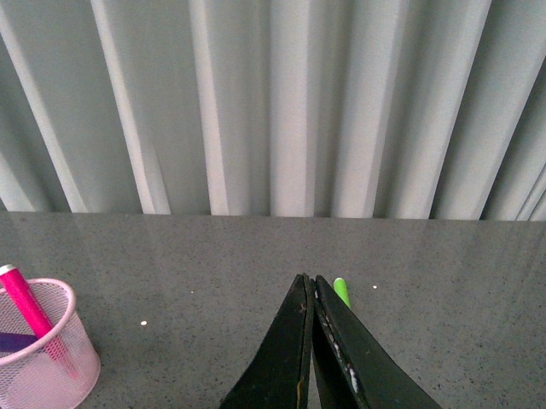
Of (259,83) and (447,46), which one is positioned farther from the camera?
(259,83)

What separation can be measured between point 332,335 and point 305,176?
0.49m

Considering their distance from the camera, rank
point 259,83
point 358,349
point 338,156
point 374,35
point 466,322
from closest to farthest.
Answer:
point 358,349 → point 466,322 → point 374,35 → point 259,83 → point 338,156

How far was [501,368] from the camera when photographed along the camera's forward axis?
34.5cm

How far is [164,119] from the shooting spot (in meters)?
0.53

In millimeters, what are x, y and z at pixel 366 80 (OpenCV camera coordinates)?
(128, -177, 468)

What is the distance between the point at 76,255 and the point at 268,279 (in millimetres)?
296

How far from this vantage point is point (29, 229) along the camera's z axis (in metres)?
0.56

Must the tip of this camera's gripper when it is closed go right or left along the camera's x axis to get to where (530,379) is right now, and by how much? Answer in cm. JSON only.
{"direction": "right", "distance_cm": 24.7}

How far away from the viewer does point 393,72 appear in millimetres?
462

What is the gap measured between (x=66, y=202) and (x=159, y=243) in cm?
24.5

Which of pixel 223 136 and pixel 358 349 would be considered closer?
pixel 358 349

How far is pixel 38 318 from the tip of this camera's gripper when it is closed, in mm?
306

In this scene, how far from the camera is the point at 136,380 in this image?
0.34m

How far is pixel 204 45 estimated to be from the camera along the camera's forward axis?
0.44 meters

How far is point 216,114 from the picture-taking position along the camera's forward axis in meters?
0.49

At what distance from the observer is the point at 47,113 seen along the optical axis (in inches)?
19.53

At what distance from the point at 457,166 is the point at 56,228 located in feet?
2.21

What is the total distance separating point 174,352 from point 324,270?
22.2 centimetres

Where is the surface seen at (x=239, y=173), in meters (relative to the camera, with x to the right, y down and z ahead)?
(-0.057, -0.059, 0.573)

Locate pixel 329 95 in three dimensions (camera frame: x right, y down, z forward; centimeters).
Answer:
(8.6, -17.2, 51.6)

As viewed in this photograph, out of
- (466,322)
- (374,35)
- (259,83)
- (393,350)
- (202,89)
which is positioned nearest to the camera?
(393,350)

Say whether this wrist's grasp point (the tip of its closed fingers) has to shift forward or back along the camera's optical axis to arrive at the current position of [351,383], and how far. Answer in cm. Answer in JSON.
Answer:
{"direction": "back", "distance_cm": 4.0}

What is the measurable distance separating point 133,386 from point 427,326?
12.75 inches

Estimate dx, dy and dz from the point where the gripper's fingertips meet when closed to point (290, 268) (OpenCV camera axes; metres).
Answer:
(0.016, 0.062, 0.379)

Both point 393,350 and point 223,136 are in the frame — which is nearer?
point 393,350

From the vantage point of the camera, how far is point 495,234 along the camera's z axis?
0.55m
